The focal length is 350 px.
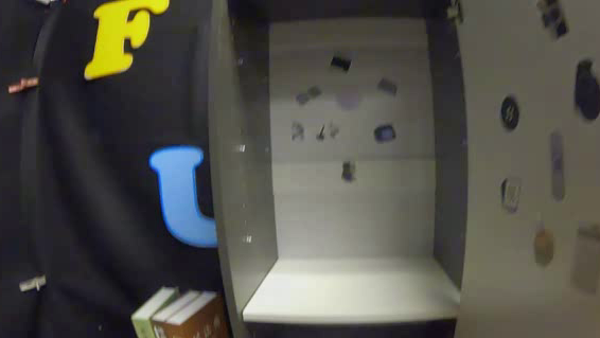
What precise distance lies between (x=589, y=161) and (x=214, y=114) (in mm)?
455

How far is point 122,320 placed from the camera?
83.1cm

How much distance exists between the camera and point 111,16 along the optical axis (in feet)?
2.891

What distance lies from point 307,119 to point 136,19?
2.163 ft

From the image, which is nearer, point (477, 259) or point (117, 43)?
point (477, 259)

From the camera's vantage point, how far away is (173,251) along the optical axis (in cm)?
85.5

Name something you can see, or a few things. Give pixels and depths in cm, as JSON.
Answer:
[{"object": "tall grey cabinet", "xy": [240, 163], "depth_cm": 57.5}]

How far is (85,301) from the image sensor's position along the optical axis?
0.828 m

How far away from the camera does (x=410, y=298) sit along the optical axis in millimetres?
517

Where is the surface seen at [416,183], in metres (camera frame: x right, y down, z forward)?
(0.249, 0.033, 0.720)

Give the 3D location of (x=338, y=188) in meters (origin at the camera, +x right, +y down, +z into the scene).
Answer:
(0.083, 0.047, 0.749)

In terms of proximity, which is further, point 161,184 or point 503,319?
point 161,184

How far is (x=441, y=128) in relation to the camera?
2.162 feet

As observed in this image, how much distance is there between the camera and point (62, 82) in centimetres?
88.6

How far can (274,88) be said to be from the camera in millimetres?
772

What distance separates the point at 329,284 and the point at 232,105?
1.303ft

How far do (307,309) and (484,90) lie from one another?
44.7 cm
